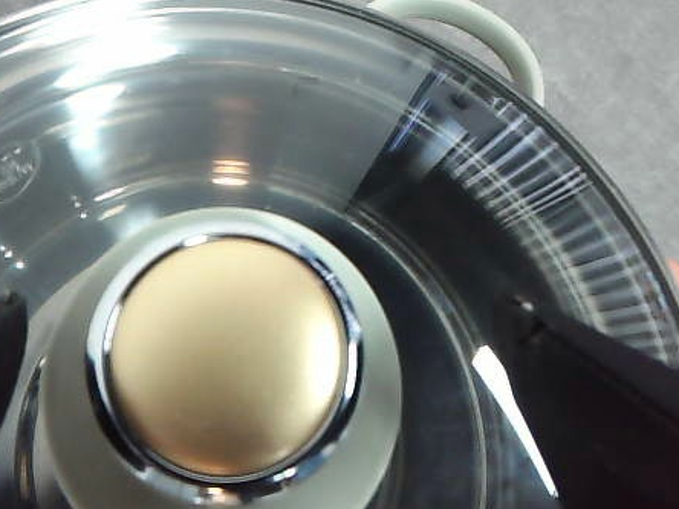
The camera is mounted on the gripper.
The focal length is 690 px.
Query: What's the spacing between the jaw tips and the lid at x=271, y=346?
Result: 2 centimetres
